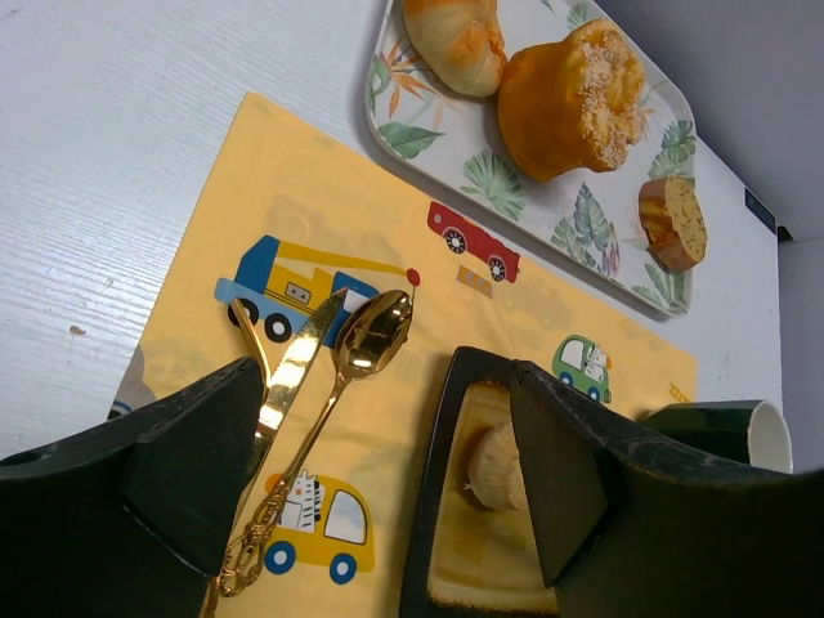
If a portrait-mode effect kept the foreground crisp and blurred the background, which of the gold spoon located at column 374, row 334 or the bread slice located at column 667, row 202 would end up blurrier? Return JSON.

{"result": "the bread slice"}

If the gold spoon located at column 374, row 334 is pushed straight away from the green mug located at column 748, row 431, which way does the gold spoon located at column 374, row 334 slide in the image, right or left? Return JSON.

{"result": "left"}

Measuring horizontal pixel position from the image's left edge, is the orange muffin located at column 568, row 95 farther from that edge than the gold spoon located at column 374, row 334? Return JSON.

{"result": "yes"}

A gripper starting at the camera moves straight at a fixed speed. Which of the bread slice located at column 667, row 202 or the gold spoon located at column 374, row 334 takes less time to reach? Return JSON.

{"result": "the gold spoon"}

Which way would a fan aimed from the green mug located at column 748, row 431 at the orange muffin located at column 568, row 95 push the air, left or right as seen by the camera? Return JSON.

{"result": "left"}

Compared with panning right, does panning the camera left carry more or less chance of the bread slice located at column 667, row 202 blocking the middle of the view? Return JSON.

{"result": "less"}

